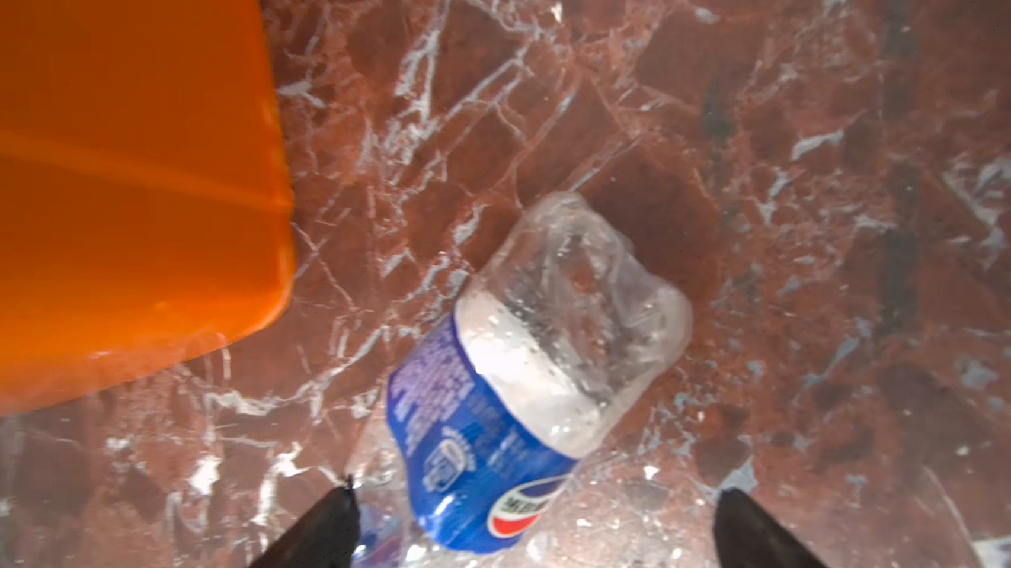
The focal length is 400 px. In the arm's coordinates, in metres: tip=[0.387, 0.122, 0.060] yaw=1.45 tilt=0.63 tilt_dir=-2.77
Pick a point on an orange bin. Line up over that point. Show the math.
Orange bin: pixel (136, 199)
Going straight down, the gripper lands at: (572, 440)
Error right in the picture ≈ -0.124 m
Error up in the picture ≈ 0.076 m
Picture right, in the arm's axes = (cos(yaw), sin(yaw)) = (cos(1.45), sin(1.45)) = (0.121, 0.993)
Picture up, in the arm's axes = (-sin(yaw), cos(yaw)) = (-0.993, 0.121)
Move = error right × picture right + error up × picture up = -0.124 × (0.121, 0.993) + 0.076 × (-0.993, 0.121) = (-0.090, -0.114) m
Goal = tip + move = (0.387, 0.122) + (-0.090, -0.114) = (0.297, 0.008) m
Distance to move = √((-0.090)² + (-0.114)²) = 0.145 m
Already lined up (within 0.02 m)? 0.145 ≥ 0.02, so no
